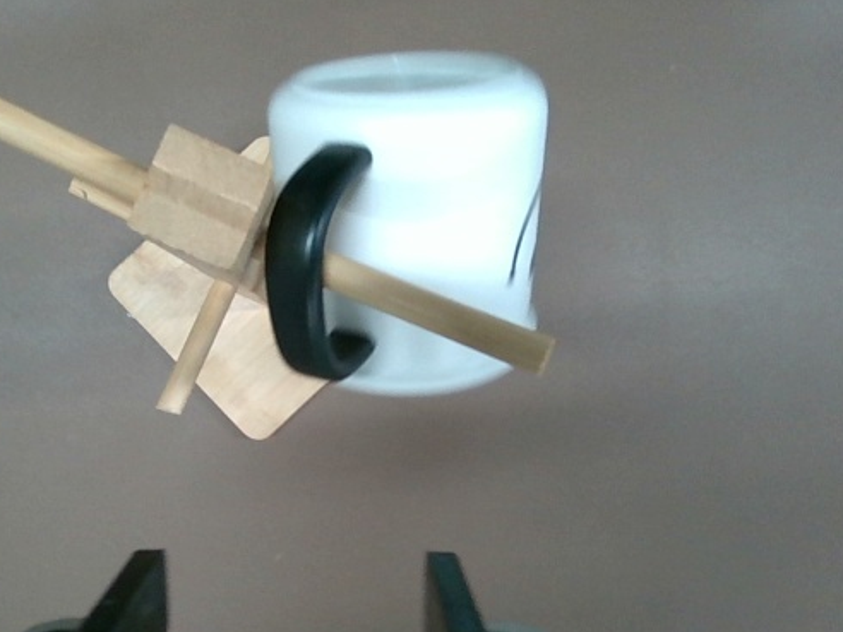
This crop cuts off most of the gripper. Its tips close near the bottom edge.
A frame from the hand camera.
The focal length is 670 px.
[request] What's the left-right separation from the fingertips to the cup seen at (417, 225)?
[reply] right 1.3 inches
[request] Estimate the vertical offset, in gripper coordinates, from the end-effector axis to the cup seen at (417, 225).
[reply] up 3.8 inches
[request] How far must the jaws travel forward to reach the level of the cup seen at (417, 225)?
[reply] about 1.3 inches
